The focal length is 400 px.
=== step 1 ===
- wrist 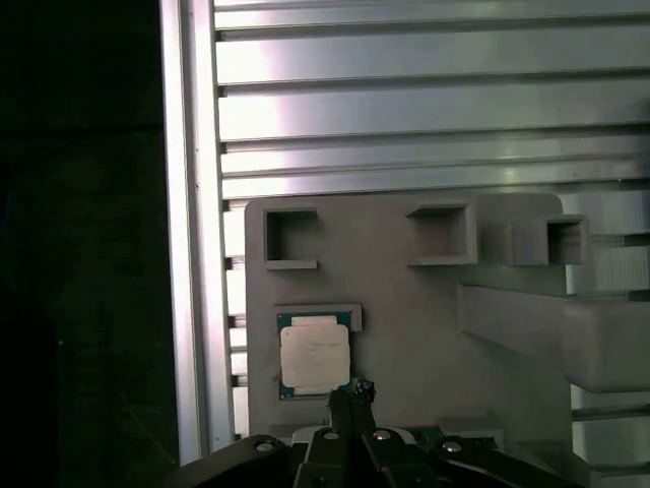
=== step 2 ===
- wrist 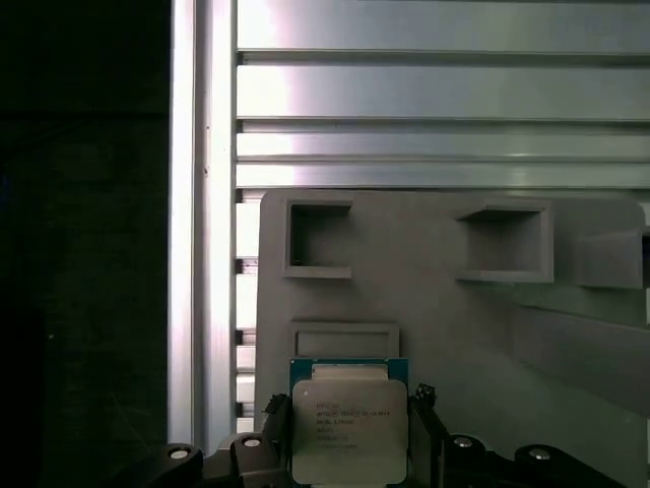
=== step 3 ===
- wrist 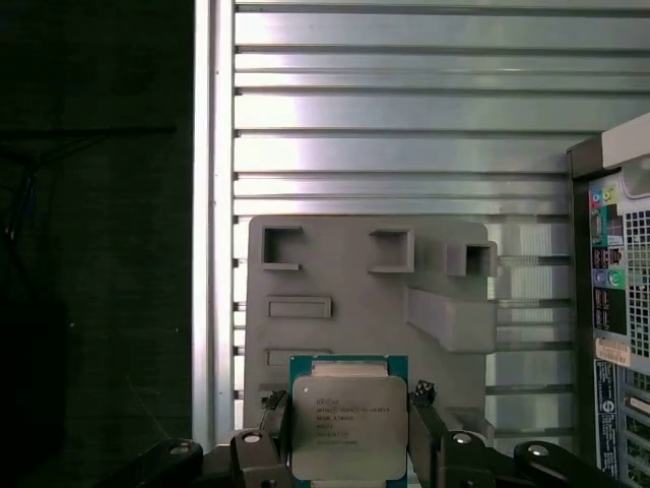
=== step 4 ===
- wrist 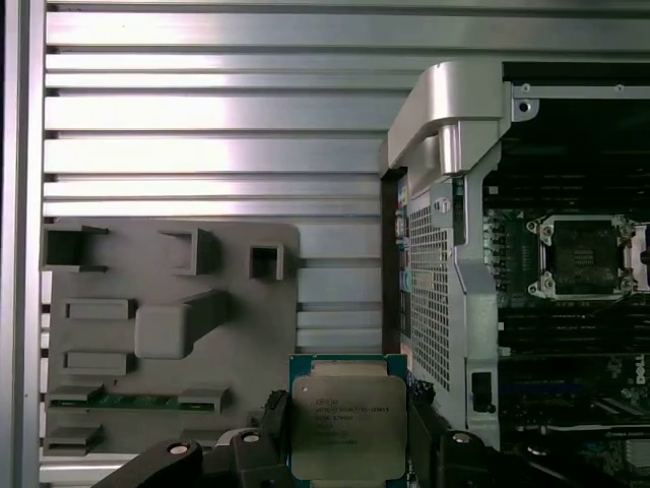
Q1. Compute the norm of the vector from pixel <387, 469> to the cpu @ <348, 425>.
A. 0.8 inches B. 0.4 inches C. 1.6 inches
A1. A.

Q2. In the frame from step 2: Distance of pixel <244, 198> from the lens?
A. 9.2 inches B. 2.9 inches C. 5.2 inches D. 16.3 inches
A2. A.

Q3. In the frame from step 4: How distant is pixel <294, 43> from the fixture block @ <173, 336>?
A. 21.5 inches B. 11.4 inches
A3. B.

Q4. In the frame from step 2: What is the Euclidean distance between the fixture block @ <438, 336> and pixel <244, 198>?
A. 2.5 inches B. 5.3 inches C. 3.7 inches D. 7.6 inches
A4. B.

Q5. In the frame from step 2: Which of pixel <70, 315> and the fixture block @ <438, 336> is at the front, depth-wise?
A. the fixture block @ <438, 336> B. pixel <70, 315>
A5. A.

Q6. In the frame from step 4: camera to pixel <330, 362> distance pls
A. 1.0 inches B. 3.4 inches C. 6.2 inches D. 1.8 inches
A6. C.

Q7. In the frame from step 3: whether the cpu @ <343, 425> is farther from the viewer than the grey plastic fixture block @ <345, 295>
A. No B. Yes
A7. A.

